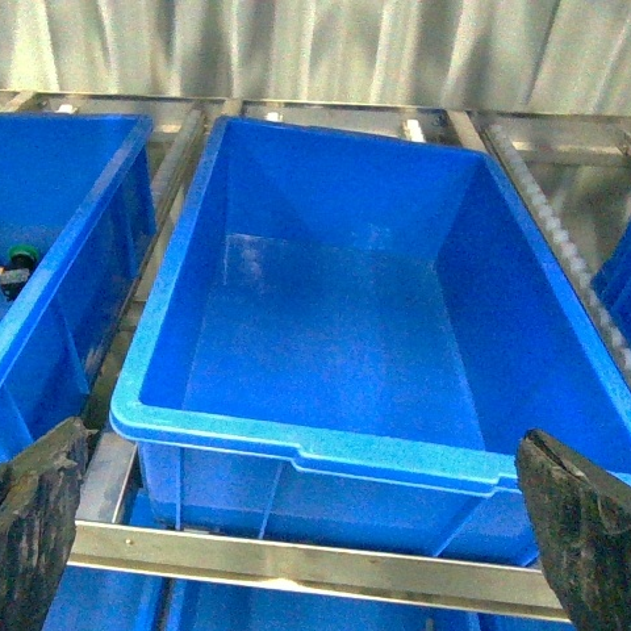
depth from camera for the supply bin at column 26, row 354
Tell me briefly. Roughly 38.8 cm.
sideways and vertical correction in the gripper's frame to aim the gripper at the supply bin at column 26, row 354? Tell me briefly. Go 17.2 cm left and 14.4 cm down.
